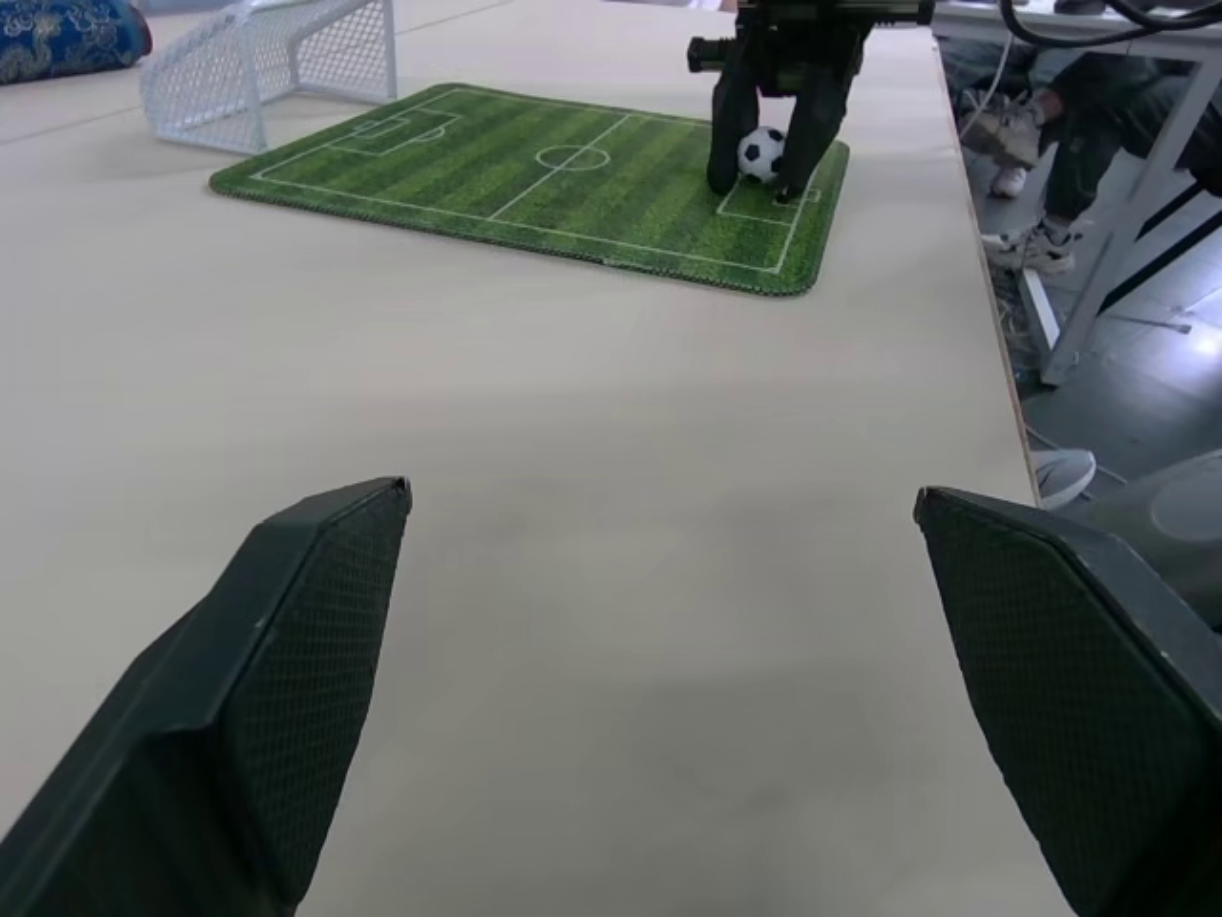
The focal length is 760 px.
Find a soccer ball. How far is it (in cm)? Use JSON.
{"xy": [760, 151], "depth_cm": 29.8}
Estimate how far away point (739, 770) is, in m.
0.108
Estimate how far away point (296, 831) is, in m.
0.066
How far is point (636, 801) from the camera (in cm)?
10.4
